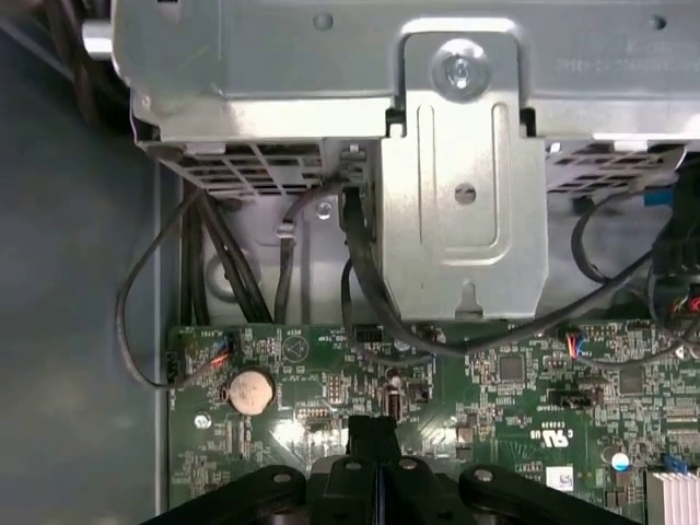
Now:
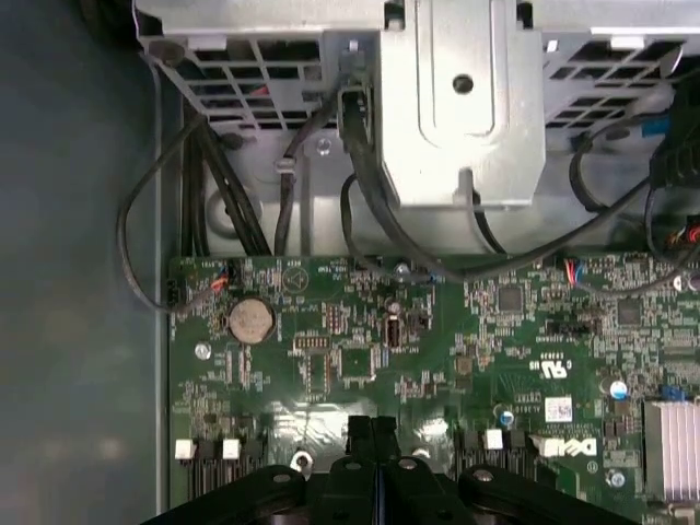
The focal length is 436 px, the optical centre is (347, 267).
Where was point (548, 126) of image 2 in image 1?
[550, 191]
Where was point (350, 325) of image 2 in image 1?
[351, 395]
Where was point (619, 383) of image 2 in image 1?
[621, 455]
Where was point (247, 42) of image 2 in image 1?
[247, 145]
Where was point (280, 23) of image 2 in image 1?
[280, 130]
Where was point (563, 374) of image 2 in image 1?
[565, 443]
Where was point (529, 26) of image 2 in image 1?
[533, 134]
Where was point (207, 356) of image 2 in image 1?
[207, 425]
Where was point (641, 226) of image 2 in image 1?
[643, 294]
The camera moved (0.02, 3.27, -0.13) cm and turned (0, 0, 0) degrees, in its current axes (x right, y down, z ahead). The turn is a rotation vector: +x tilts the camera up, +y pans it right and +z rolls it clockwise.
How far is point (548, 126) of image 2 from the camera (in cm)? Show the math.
Same point in image 1: (550, 191)
Lens distortion: small
Without the rotation = (550, 191) rotated by (0, 0, 0) degrees = (550, 191)
Parallax in y = 191 − 126 = 65 px
Pixels from centre = 191 − 267 = -76 px
Depth = (focal length × move down − pixels from centre × move ahead) / parallax = (436 × 3.27 − (-76) × (-0.13)) / 65 = (1425.72 − 9.88) / 65 = 1415.84 / 65 = 21.8 cm
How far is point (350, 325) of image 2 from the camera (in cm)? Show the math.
Same point in image 1: (351, 395)
Lens distortion: small
Without the rotation = (351, 395) rotated by (0, 0, 0) degrees = (351, 395)
Parallax in y = 395 − 325 = 70 px
Pixels from centre = 395 − 267 = 128 px
Depth = (focal length × move down − pixels from centre × move ahead) / parallax = (436 × 3.27 − 128 × (-0.13)) / 70 = (1425.72 − (-16.64)) / 70 = 1442.36 / 70 = 20.6 cm
